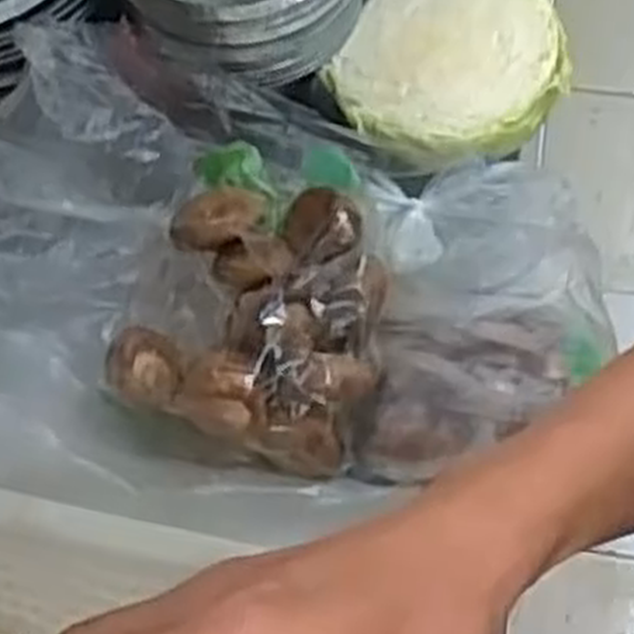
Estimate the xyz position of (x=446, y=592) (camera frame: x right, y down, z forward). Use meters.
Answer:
(0.035, 0.075, 0.307)

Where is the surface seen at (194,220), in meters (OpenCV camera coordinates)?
(-0.065, -0.052, 0.587)

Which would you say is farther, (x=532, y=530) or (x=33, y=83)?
(x=33, y=83)

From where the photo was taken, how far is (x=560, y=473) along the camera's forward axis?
1.118 ft

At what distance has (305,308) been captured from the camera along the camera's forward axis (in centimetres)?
58.0

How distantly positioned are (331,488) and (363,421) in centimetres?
4.0

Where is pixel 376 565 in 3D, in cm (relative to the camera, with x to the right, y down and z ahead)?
(1.7, 6.9, 31.5)

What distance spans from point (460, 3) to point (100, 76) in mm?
242

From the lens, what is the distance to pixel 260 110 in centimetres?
66.0

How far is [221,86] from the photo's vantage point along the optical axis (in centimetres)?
66.0

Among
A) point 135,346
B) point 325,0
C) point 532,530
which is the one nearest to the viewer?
point 532,530

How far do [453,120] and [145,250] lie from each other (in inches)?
7.73

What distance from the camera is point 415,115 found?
655 mm

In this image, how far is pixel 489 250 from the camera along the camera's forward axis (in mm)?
613

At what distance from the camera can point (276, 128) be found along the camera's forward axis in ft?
2.16

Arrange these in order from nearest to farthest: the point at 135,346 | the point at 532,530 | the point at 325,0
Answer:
the point at 532,530
the point at 135,346
the point at 325,0

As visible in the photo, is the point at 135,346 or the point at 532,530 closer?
the point at 532,530

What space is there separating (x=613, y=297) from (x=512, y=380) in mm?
1042

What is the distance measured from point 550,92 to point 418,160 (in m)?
0.09

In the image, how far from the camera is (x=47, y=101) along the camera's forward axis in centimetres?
60.2

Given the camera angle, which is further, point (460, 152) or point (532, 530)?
point (460, 152)

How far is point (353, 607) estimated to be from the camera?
0.30m

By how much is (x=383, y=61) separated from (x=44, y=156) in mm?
218
